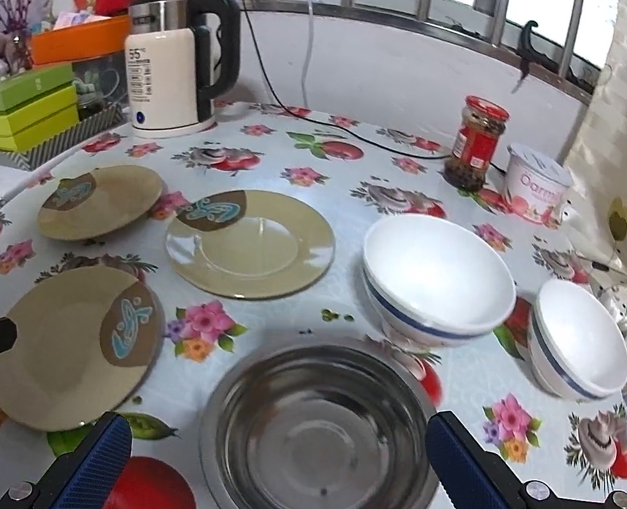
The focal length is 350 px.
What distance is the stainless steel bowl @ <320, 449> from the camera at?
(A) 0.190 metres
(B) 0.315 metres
(A) 0.190 metres
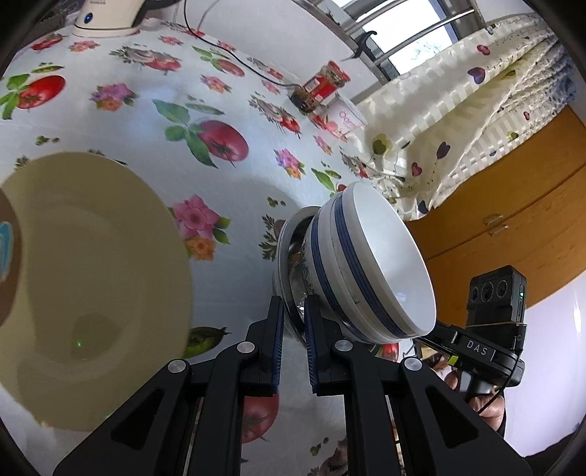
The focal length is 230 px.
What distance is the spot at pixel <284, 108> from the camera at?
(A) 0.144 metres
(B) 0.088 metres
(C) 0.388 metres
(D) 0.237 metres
(C) 0.388 metres
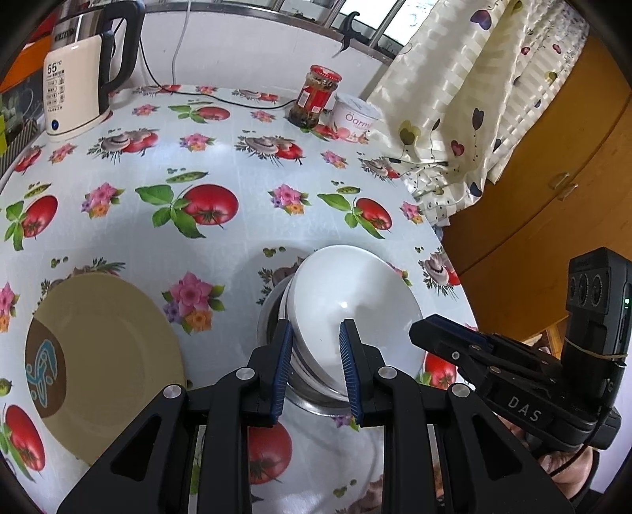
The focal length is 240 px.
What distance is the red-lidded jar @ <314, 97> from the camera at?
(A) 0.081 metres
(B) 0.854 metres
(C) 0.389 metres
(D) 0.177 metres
(C) 0.389 metres
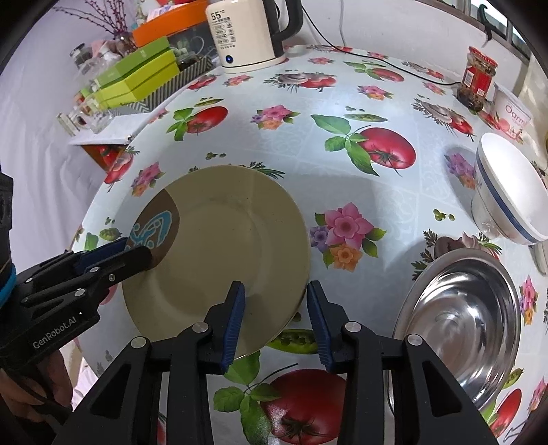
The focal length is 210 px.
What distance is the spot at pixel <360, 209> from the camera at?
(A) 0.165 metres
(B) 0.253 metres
(A) 0.165 metres
